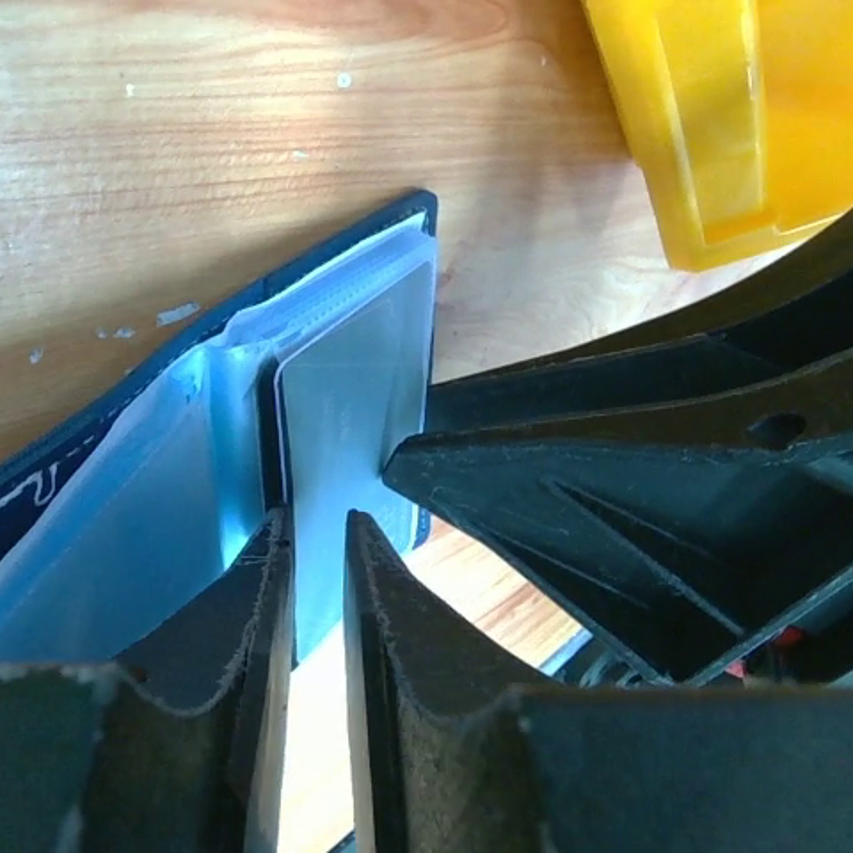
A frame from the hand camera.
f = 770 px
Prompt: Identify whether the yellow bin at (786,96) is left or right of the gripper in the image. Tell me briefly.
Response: Right, I think.

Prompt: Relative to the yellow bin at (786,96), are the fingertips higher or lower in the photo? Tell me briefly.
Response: In the photo, the fingertips appear lower than the yellow bin at (786,96).

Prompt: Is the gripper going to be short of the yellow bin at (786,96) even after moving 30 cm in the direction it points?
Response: Nope.

